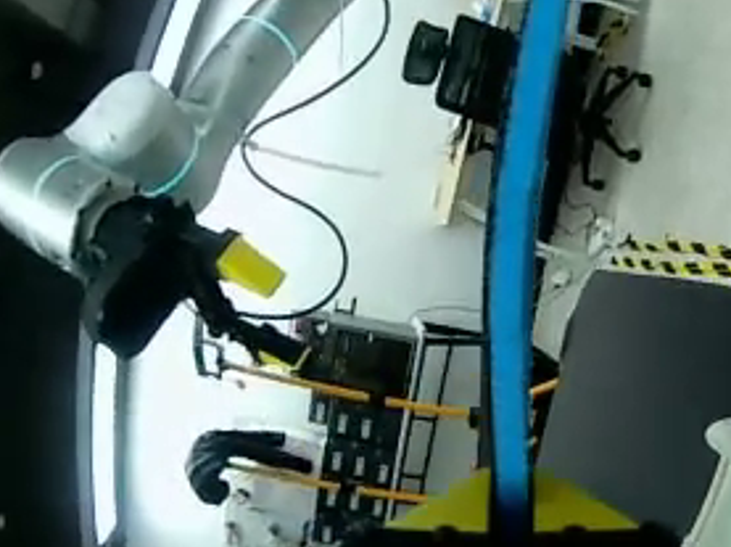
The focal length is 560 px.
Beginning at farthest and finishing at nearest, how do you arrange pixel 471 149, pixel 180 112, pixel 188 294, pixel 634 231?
1. pixel 471 149
2. pixel 634 231
3. pixel 180 112
4. pixel 188 294

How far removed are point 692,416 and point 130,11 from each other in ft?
11.536

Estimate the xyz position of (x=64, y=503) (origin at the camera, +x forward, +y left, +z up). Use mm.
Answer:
(3150, 2138, -1486)

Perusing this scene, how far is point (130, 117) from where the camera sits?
491 mm

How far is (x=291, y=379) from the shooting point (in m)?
2.526

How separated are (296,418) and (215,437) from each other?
2.339ft

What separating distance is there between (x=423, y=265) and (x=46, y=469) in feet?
9.409

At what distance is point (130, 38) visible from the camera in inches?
115.93

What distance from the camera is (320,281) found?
322.8 centimetres

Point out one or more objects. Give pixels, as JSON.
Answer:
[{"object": "insole", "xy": [515, 157]}]

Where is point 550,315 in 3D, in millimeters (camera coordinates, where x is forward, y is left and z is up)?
(3055, -1052, -244)

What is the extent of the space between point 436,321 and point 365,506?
116.3 centimetres

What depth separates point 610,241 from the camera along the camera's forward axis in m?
2.394

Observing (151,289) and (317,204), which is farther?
(317,204)

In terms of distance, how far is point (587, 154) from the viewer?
8.765 feet

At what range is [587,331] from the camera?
67.1cm

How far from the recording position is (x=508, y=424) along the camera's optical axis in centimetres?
8.6

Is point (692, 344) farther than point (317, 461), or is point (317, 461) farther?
point (317, 461)
